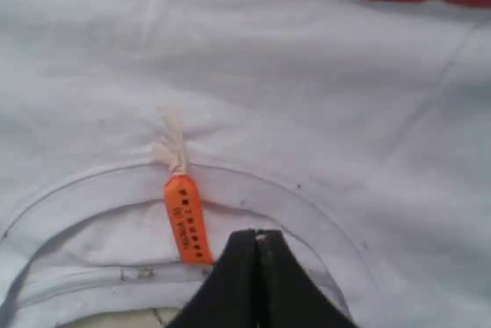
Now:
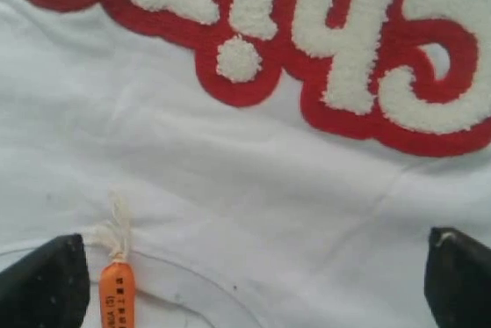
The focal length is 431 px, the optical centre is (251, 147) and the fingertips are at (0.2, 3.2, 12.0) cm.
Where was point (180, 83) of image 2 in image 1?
out of view
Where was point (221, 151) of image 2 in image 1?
[263, 46]
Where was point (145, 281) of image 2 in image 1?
[208, 191]
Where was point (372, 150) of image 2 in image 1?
[434, 12]
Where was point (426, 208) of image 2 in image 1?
out of view
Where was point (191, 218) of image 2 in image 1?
[242, 123]
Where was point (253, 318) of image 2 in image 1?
[322, 214]
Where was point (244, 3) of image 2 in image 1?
out of view
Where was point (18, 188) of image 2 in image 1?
[70, 118]
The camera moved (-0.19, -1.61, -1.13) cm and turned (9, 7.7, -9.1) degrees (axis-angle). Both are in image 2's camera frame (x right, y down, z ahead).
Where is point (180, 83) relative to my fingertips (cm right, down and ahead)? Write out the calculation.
In image 1: out of view, so can't triangulate
Depth ≈ 18.9 cm
Right of the camera = (x − centre x) × depth ÷ focal length = (180 − 251) × 18.9 ÷ 431 = -3.1 cm
Down from the camera = (y − centre y) × depth ÷ focal length = (83 − 147) × 18.9 ÷ 431 = -2.8 cm
Offset = (right, down, depth) − fingertips = (-3.1, -2.8, 18.9) − (0.2, 3.2, 12.0) = (-3.3, -6.0, 6.9) cm
Between the fingers? no
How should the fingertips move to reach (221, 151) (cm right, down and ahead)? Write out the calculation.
In image 1: (263, 46)
Lens distortion: small
Without the rotation = (263, 46) rotated by (-9, -7.7, 9.1) degrees = (216, 114)
Shift in y = 114 − 151 = -37 px
Pixels from centre = 114 − 147 = -33 px
Depth = (focal length × move down − pixels from centre × move ahead) ÷ shift = (431 × (-1.61) − (-33) × (-1.13)) ÷ (-37) = (-693.91 − 37.29) ÷ (-37) = -731.2 ÷ (-37) = 19.8 cm
Right of the camera = (x − centre x) × depth ÷ focal length = (221 − 251) × 19.8 ÷ 431 = -1.4 cm
Down from the camera = (y − centre y) × depth ÷ focal length = (151 − 147) × 19.8 ÷ 431 = 0.2 cm
Offset = (right, down, depth) − fingertips = (-1.4, 0.2, 19.8) − (0.2, 3.2, 12.0) = (-1.6, -3.0, 7.8) cm
Between the fingers? no
